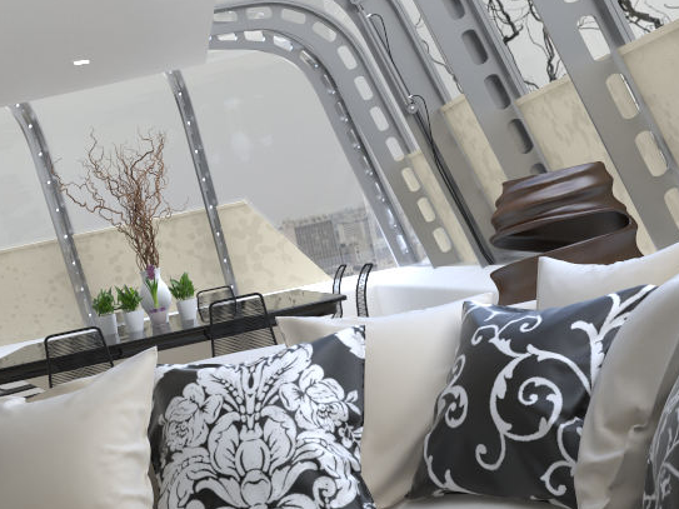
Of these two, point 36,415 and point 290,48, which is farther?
point 290,48

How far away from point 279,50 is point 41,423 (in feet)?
27.2

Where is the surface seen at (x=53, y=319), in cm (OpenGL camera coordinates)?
(-304, -69, -1190)

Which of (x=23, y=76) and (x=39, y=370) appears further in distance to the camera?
(x=23, y=76)

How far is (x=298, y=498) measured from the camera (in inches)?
98.0

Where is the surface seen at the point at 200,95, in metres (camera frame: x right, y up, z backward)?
(-1.39, 1.59, -11.16)

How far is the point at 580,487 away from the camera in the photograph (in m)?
2.12

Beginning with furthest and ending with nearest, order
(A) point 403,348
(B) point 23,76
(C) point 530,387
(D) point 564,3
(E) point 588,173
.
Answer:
(B) point 23,76, (D) point 564,3, (E) point 588,173, (A) point 403,348, (C) point 530,387

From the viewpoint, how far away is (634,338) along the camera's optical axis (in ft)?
6.89

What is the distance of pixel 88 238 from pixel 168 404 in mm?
9167

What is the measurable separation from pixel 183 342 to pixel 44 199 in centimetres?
488

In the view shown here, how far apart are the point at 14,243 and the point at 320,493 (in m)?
9.86

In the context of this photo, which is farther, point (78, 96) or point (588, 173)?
point (78, 96)

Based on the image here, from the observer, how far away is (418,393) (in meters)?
2.75

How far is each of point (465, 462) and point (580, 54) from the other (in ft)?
9.78

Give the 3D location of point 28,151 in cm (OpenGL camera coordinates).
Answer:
(-318, 105, -1143)

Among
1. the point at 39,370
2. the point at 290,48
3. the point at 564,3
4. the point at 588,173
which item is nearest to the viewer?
the point at 588,173

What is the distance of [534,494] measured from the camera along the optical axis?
235cm

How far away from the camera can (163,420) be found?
271cm

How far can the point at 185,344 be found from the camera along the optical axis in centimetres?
729

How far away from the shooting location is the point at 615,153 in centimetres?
502

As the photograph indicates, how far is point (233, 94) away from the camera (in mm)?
11155

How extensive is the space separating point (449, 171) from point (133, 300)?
100.0 inches
